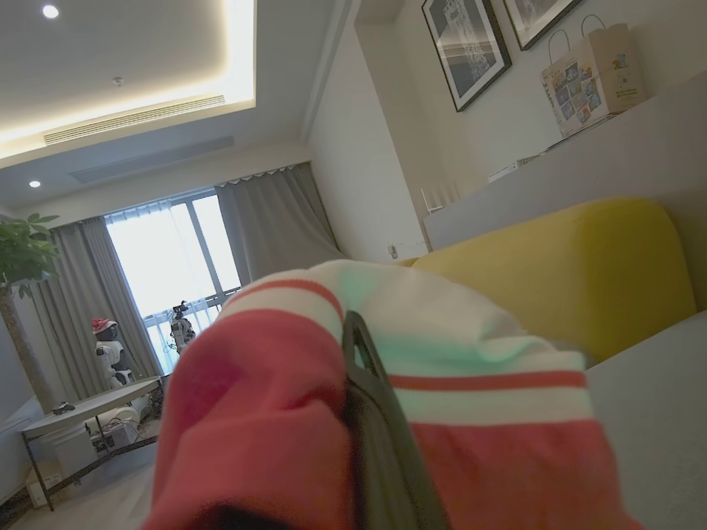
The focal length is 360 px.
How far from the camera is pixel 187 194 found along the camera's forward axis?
3.62 metres

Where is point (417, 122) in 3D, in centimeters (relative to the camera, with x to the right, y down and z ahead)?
(38.9, -86.9, 225.3)

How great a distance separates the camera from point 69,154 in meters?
2.91

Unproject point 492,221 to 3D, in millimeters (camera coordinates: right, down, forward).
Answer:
(572, -182, 1554)

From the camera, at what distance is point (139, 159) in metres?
3.31

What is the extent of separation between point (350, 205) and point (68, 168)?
2547 millimetres

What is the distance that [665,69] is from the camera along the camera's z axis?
107.0 centimetres

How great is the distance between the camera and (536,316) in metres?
1.07

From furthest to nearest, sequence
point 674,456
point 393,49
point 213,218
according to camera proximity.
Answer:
1. point 213,218
2. point 393,49
3. point 674,456

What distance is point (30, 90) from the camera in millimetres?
2280

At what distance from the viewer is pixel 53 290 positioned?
3.14 meters

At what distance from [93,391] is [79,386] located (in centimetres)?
12.0

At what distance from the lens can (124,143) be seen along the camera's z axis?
9.991 ft

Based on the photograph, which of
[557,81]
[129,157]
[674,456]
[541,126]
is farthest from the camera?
[129,157]

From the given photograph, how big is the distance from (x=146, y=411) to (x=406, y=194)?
9.239ft

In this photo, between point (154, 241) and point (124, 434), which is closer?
point (124, 434)

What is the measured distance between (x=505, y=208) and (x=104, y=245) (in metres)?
3.55

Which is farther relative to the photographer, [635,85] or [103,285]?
[103,285]

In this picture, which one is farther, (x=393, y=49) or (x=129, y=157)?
(x=129, y=157)

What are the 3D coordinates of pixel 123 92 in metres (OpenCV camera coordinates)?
(-1.727, -1.299, 2.612)

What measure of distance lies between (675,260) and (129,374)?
144.36 inches

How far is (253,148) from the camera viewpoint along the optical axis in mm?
3787

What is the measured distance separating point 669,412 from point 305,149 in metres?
3.82
